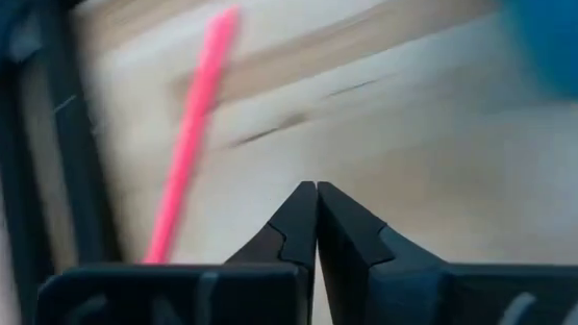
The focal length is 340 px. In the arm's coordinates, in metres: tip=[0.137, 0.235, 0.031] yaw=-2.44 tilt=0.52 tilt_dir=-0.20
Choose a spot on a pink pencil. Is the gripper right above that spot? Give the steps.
Pink pencil: pixel (189, 148)
Going straight down, the gripper lands at: (346, 187)
Gap right in the picture ≈ -0.085 m
Gap up in the picture ≈ 0.019 m
Picture right, in the arm's axes = (cos(yaw), sin(yaw)) = (cos(-2.44), sin(-2.44)) = (-0.764, -0.645)
Picture up, in the arm's axes = (-sin(yaw), cos(yaw)) = (0.645, -0.764)
Move = gap right × picture right + gap up × picture up = -0.085 × (-0.764, -0.645) + 0.019 × (0.645, -0.764) = (0.077, 0.040) m
Goal = tip + move = (0.137, 0.235) + (0.077, 0.040) = (0.214, 0.275) m
Length of the move = √(0.077² + 0.040²) = 0.087 m
Lined up (within 0.02 m)? 0.087 ≥ 0.02, so no
